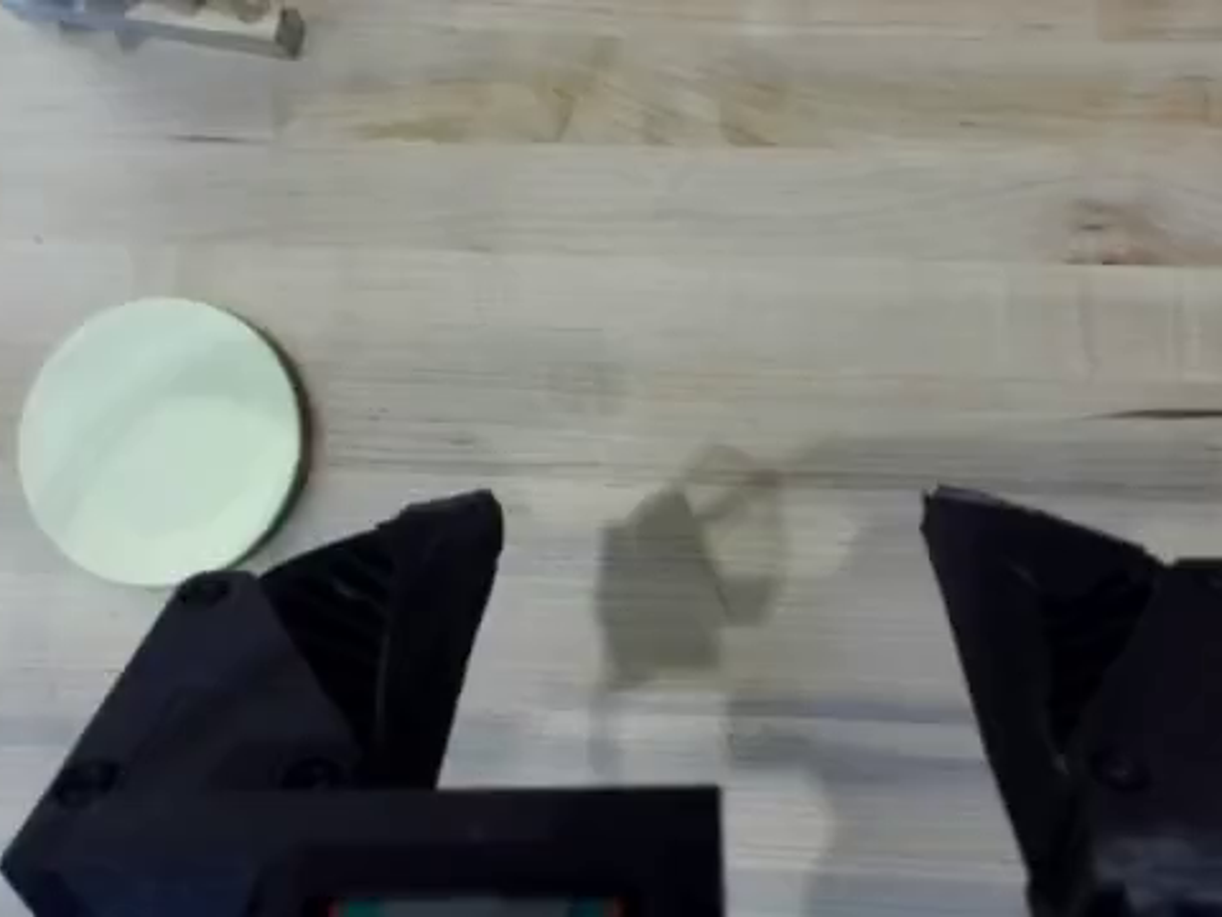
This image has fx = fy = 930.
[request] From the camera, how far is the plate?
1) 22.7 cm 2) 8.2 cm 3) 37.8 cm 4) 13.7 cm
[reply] 3)
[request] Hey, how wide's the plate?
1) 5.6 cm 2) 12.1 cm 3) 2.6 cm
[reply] 2)
